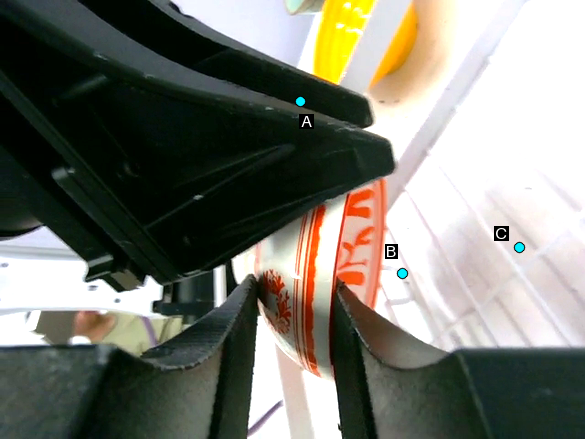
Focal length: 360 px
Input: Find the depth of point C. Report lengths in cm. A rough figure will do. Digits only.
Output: 19
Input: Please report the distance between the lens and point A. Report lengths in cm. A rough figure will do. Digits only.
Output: 13
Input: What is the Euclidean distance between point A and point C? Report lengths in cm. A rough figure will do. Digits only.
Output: 14
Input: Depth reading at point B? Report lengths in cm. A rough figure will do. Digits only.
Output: 26
